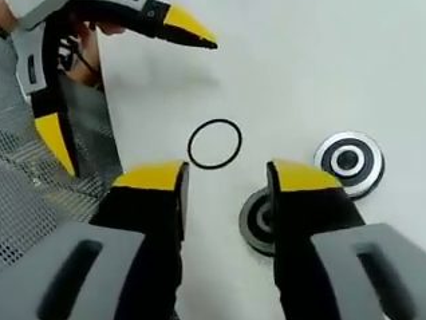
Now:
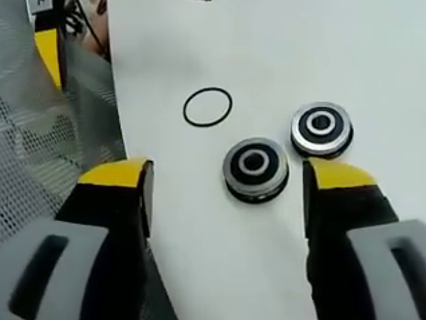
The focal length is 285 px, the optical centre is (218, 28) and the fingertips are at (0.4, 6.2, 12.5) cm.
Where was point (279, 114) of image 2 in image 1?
[293, 146]
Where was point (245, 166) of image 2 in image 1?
[264, 222]
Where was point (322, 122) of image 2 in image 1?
[348, 159]
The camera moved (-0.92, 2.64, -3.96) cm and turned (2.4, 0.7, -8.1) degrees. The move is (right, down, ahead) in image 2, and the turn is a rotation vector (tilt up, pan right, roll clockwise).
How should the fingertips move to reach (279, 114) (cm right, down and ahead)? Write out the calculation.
Same point in image 1: (293, 146)
Lens distortion: too large to triangulate
Estimated depth ~ 21.4 cm
Right of the camera ~ 4.8 cm
Down from the camera ~ 6.8 cm
Offset = (right, down, depth) - fingertips = (4.8, 6.8, 21.4) - (0.4, 6.2, 12.5) = (4.4, 0.6, 8.9) cm
If I closed now, would that point be between the fingertips? no
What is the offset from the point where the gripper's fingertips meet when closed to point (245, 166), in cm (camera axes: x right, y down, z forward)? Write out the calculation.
Same point in image 1: (264, 222)
Lens distortion: too large to triangulate
Estimated depth ~ 16.4 cm
Right of the camera ~ 1.7 cm
Down from the camera ~ 8.7 cm
Offset = (right, down, depth) - fingertips = (1.7, 8.7, 16.4) - (0.4, 6.2, 12.5) = (1.3, 2.5, 3.9) cm
If I closed now, would that point be between the fingertips? no
